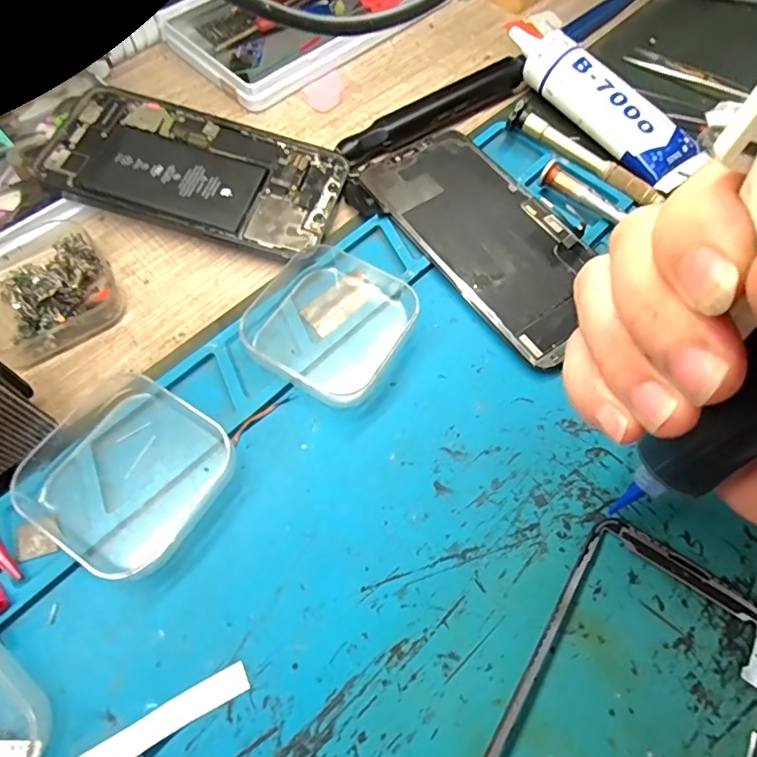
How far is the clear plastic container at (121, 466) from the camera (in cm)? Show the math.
Edges: (181, 398), (60, 549)
True span across the line of sight ~ 7.3 cm
Span in pixels = sqrt((181 - 60)**2 + (549 - 398)**2) = 193 px
Focal length ~ 500 px
Distance from the camera = focal length * true span / span in pixels = 500 * 7.3 / 193 = 18.9 cm
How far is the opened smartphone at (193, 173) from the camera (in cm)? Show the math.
Edges: (53, 133), (333, 213)
True span across the line of sight ~ 14.8 cm
Span in pixels = sqrt((333 - 53)**2 + (213 - 133)**2) = 291 px
Distance from the camera = focal length * true span / span in pixels = 500 * 14.8 / 291 = 25.4 cm
